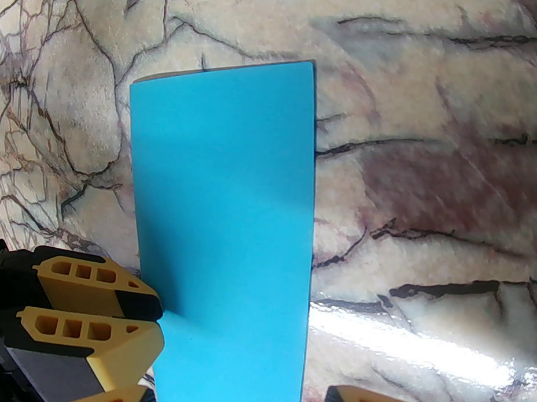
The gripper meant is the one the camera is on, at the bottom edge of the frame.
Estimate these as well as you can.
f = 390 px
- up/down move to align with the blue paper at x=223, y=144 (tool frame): Up 38 mm
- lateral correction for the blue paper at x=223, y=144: Left
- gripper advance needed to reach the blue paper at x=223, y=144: 85 mm
